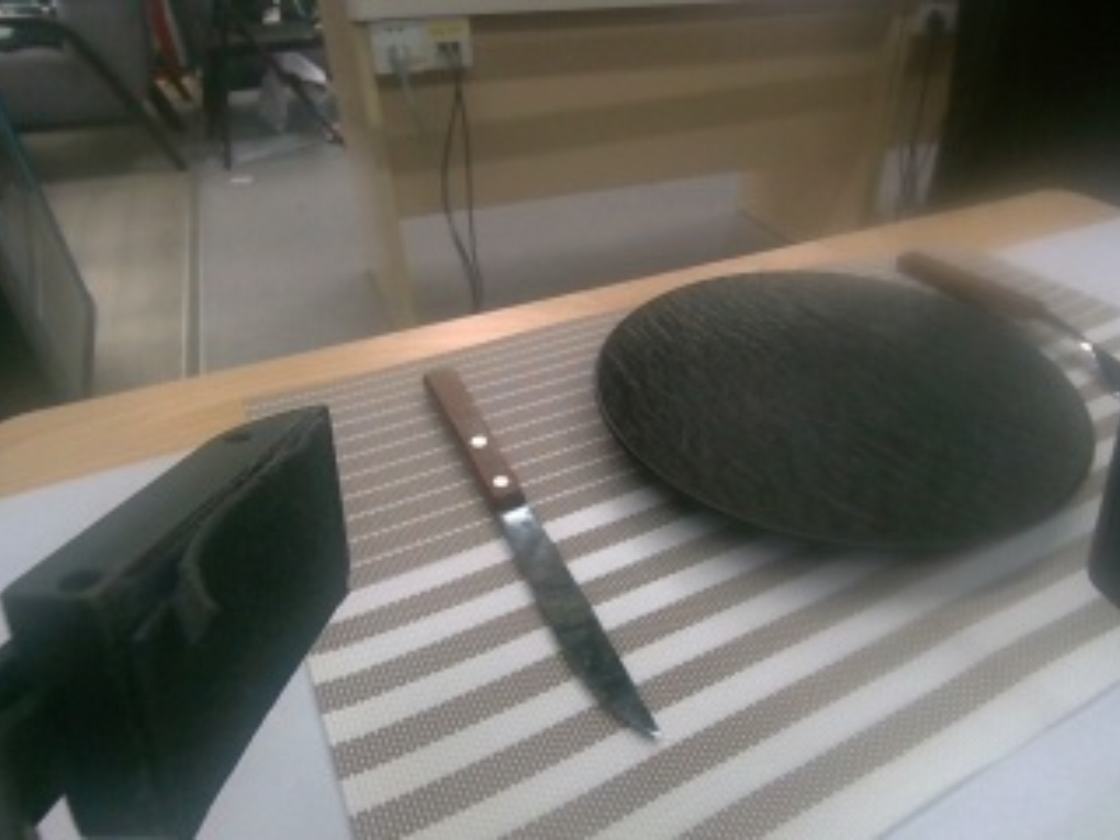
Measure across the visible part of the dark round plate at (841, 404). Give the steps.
Actual span ≈ 20.0 cm
Edge pixels: (601, 389), (1093, 434)
Apparent span = sqrt((1093 - 601)^2 + (434 - 389)^2) = 494 px
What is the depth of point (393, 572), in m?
0.267
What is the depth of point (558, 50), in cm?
146.3
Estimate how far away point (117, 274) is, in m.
2.072
